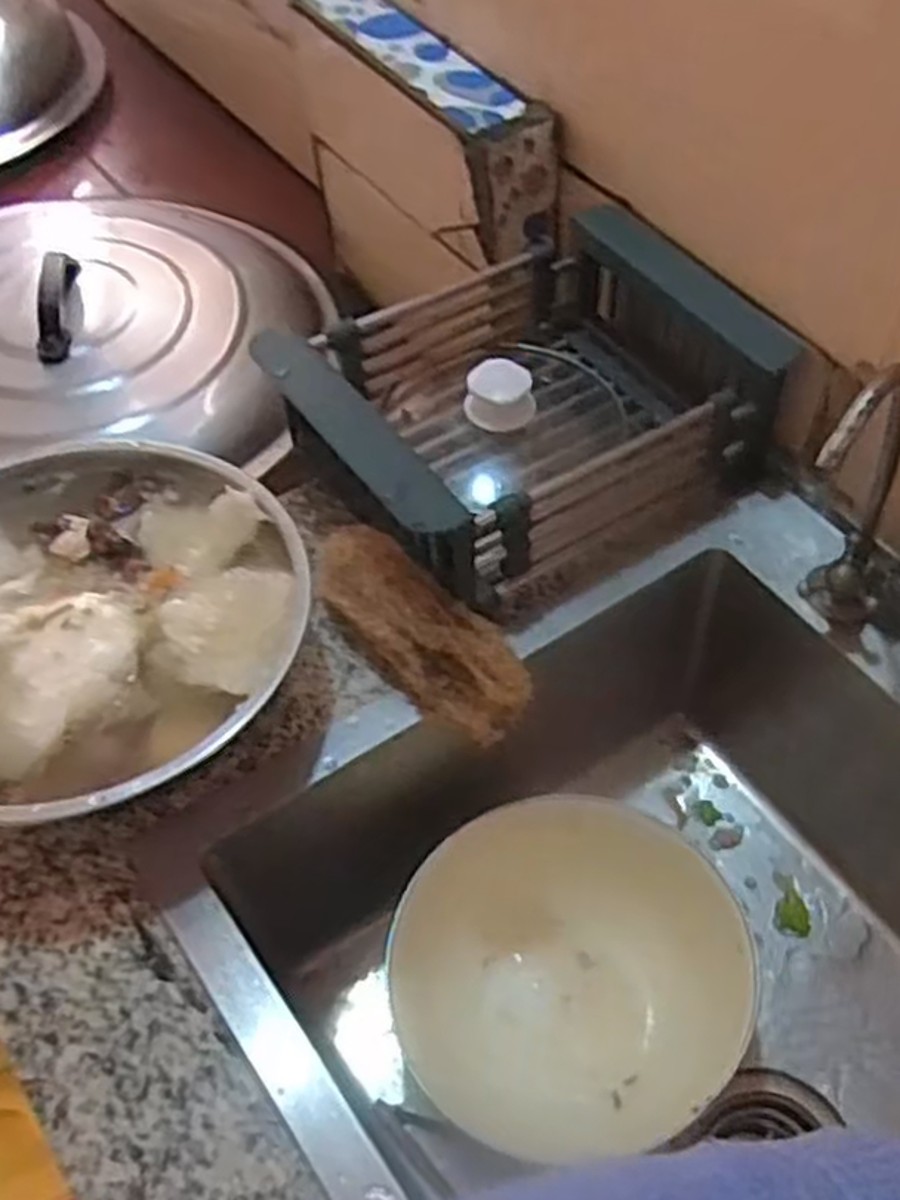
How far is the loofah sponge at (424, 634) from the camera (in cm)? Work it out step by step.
Endpoints: (322, 540), (514, 723)
Physical span: about 14.6 cm
Apparent span = sqrt((514 - 322)^2 + (723 - 540)^2) = 265 px
Focal length: about 1040 px
Depth = focal length * physical span / apparent span = 1040 * 14.6 / 265 = 57.3 cm
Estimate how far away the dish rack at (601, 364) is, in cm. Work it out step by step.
Endpoints: (337, 496), (737, 291)
Physical span: about 27.1 cm
Apparent span = sqrt((737 - 337)^2 + (496 - 291)^2) = 449 px
Depth = focal length * physical span / apparent span = 1040 * 27.1 / 449 = 62.8 cm
